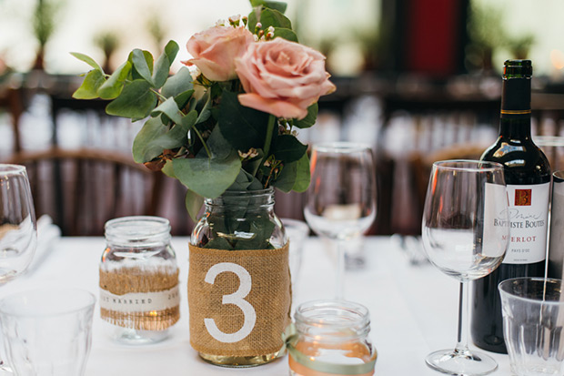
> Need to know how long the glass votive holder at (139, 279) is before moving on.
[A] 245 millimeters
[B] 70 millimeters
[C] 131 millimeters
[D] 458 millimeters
C
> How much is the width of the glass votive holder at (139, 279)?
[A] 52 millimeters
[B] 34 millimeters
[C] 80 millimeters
C
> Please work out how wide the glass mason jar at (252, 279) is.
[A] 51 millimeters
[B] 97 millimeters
B
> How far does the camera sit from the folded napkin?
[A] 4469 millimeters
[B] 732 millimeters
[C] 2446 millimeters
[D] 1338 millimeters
D
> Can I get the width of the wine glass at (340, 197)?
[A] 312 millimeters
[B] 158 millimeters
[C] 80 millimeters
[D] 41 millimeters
C
